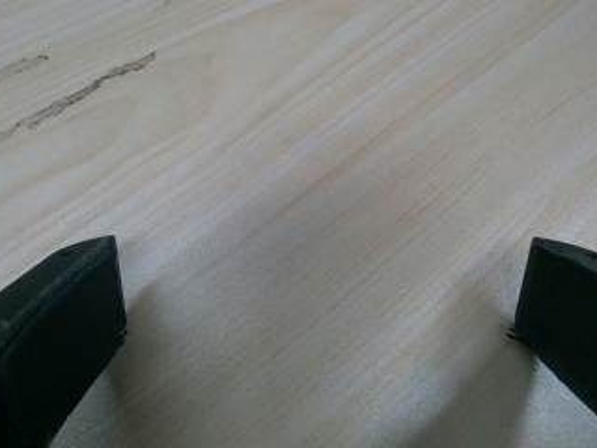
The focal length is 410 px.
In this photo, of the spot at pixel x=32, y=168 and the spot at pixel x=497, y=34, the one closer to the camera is the spot at pixel x=32, y=168.
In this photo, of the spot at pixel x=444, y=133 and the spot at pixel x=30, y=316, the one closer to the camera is the spot at pixel x=30, y=316.
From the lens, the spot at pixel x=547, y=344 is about 8 cm away.
